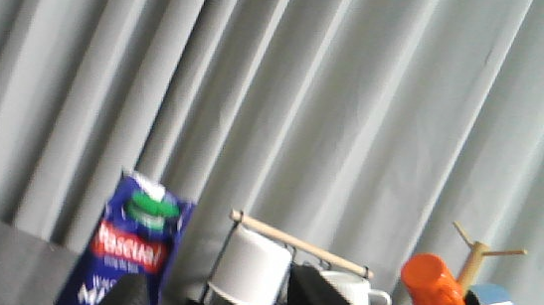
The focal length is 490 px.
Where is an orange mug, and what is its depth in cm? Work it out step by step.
Position in the image: (430, 283)
Endpoints: (411, 295), (451, 276)
Apparent span = √((451 − 411)² + (295 − 276)²) = 44 px
Physical span ≈ 6.7 cm
Distance from the camera = focal length × physical span / apparent span = 490 × 6.7 / 44 = 74.6 cm
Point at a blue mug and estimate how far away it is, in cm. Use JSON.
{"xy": [487, 301], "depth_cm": 77.0}
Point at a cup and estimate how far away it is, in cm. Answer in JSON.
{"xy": [355, 288], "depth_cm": 67.1}
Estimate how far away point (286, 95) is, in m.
0.750
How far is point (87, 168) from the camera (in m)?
0.780
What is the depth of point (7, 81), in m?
0.701
